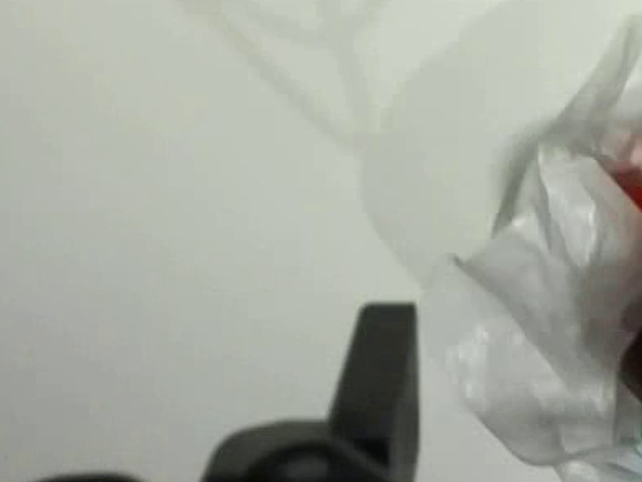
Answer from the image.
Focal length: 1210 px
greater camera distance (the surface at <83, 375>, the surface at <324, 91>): surface at <83, 375>
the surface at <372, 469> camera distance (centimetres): 11.7
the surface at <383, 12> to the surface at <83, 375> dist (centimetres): 22.2
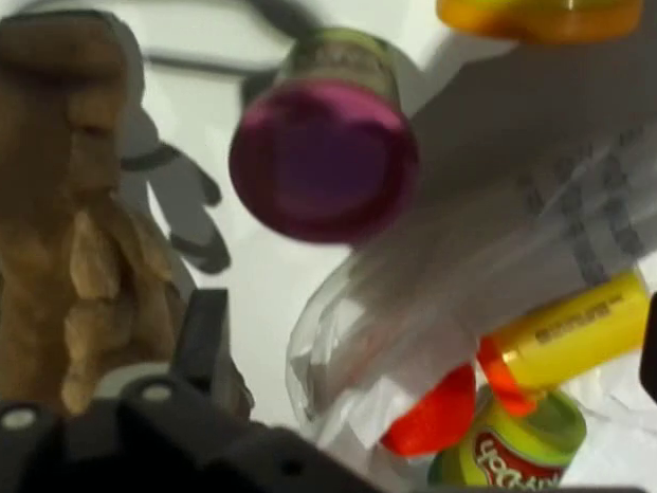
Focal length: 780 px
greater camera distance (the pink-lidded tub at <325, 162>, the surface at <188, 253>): surface at <188, 253>
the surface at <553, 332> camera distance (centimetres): 25.8
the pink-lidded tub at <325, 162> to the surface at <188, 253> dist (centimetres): 12.3
